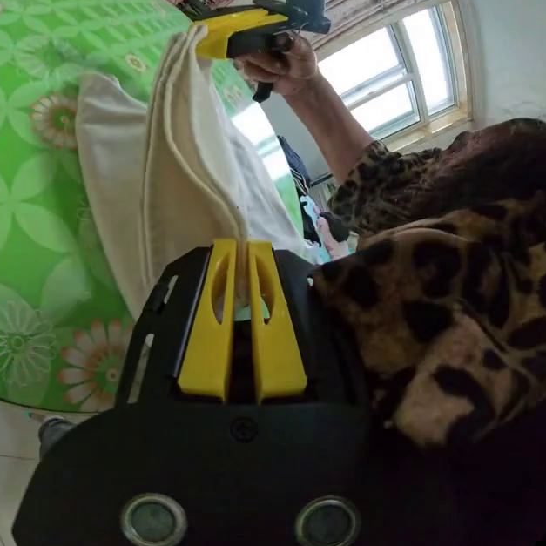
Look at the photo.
Not the pixel distance, the real one: how far is the spot at pixel (379, 108) from the spot at pixel (273, 360)?

The real-world distance between the spot at pixel (379, 108) and the spot at pixel (273, 360) is approximately 3.48 metres.

Which one is deeper in the image, the spot at pixel (396, 132) or the spot at pixel (401, 89)?

Of the spot at pixel (401, 89) and the spot at pixel (396, 132), the one sitting further away is the spot at pixel (396, 132).

Does the spot at pixel (273, 360) appear closer to the camera than the spot at pixel (373, 120) in this picture?

yep

In three-dimensional space, how far apart are the spot at pixel (396, 132) and the spot at pixel (401, 89)?

Measured point to point, the spot at pixel (396, 132) and the spot at pixel (401, 89) are 0.62 metres apart.

Give the depth of the spot at pixel (290, 127) relative to the camera.

In this image, the depth of the spot at pixel (290, 127) is roughly 2.41 metres.

Where along the depth axis is the spot at pixel (107, 307), counting from the camera?

The z-distance from the camera to the spot at pixel (107, 307) is 0.18 metres.

How long would a straight line from the spot at pixel (107, 307) to the spot at pixel (373, 120) be?

Straight-line distance, the spot at pixel (107, 307) to the spot at pixel (373, 120): 3.53 metres.

